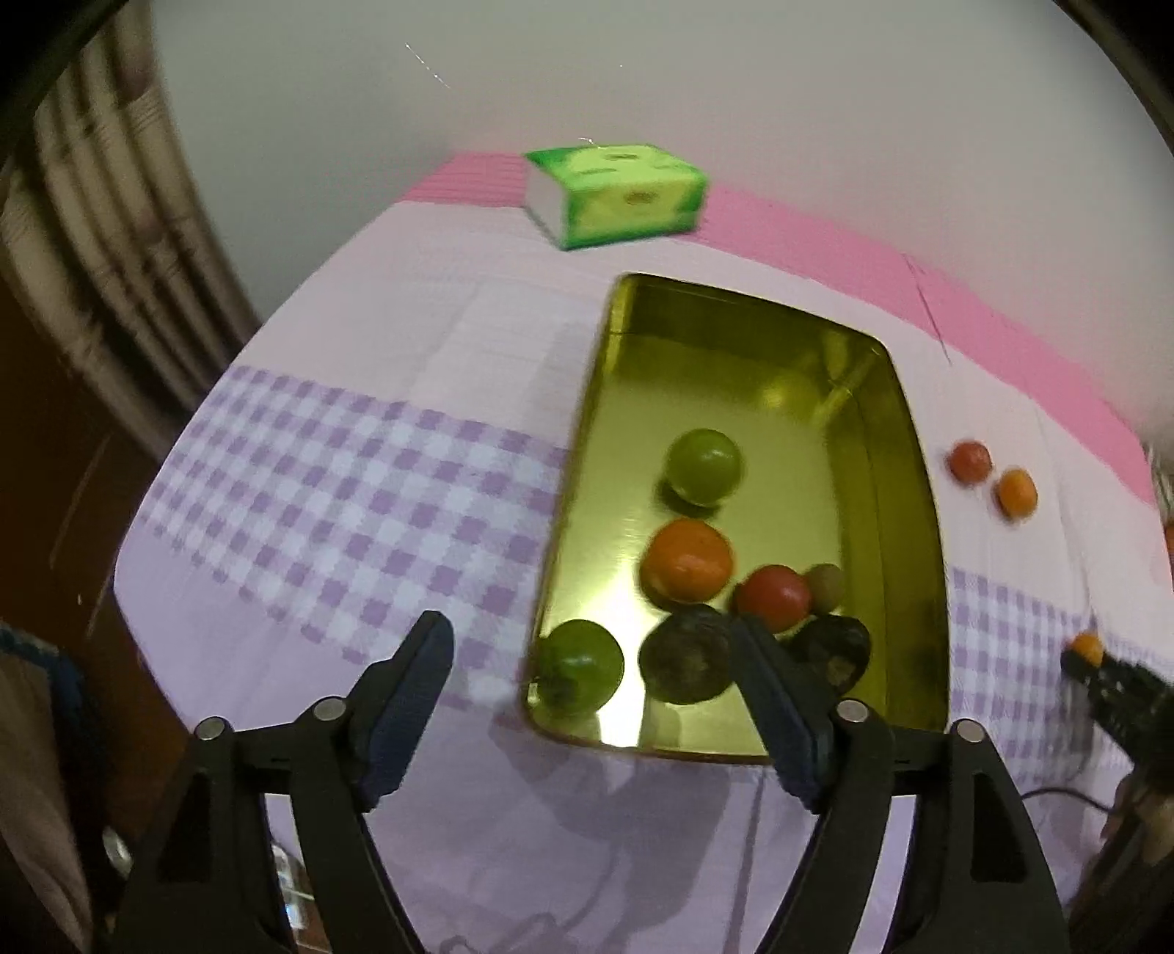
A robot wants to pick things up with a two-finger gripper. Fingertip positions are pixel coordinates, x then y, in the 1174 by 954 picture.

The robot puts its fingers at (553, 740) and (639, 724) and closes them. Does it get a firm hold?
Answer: No

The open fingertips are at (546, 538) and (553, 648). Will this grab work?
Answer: No

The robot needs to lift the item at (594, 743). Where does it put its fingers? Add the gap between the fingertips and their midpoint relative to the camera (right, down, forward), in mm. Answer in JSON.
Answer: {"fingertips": [[519, 559], [595, 543]], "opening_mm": 32, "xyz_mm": [-12, 23, 186]}

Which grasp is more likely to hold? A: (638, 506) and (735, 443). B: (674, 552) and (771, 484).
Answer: A

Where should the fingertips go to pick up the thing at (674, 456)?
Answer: [[615, 469], [770, 488]]

